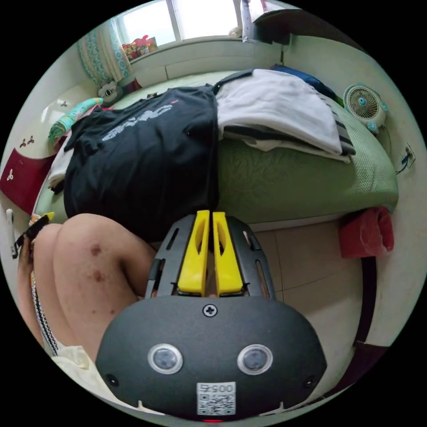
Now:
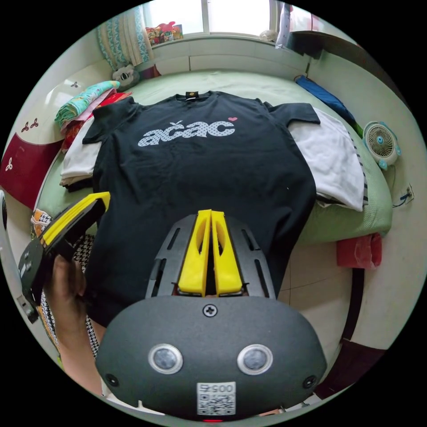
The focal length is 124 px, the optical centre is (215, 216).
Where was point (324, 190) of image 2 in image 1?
[247, 119]
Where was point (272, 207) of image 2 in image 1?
[175, 160]
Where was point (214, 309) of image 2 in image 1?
on the gripper
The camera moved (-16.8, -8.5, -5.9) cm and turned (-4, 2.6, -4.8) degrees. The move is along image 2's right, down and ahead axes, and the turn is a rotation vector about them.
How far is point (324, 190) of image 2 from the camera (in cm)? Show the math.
In image 1: (247, 119)
Lens distortion: too large to triangulate
Depth ≈ 18.8 cm
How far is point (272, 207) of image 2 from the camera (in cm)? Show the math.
In image 1: (175, 160)
Lens distortion: too large to triangulate
Depth ≈ 22.2 cm
